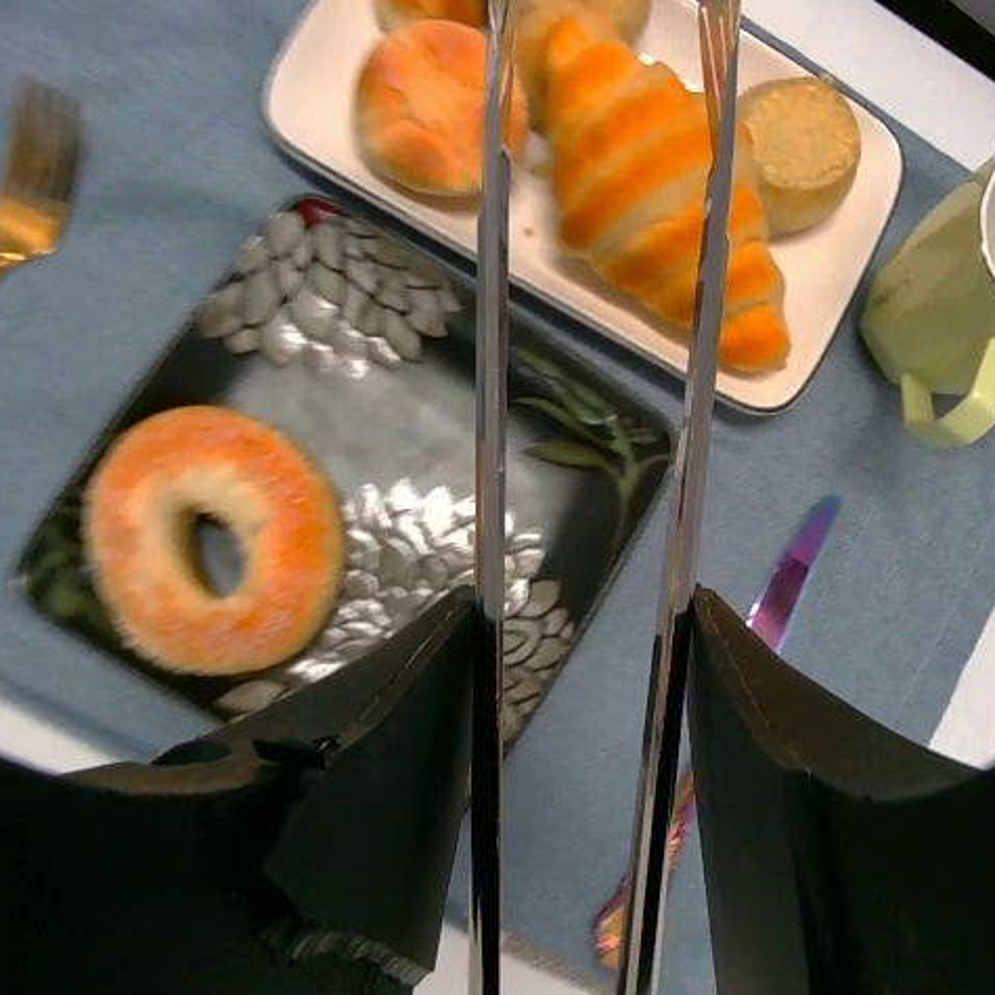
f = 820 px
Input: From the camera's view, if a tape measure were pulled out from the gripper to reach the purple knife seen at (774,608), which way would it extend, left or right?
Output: Right.
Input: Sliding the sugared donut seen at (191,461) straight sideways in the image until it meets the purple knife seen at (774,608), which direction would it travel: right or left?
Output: Right.
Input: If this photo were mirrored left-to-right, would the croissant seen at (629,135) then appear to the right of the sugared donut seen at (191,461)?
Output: No.
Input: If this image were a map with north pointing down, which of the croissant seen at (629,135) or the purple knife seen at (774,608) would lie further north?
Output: The purple knife.
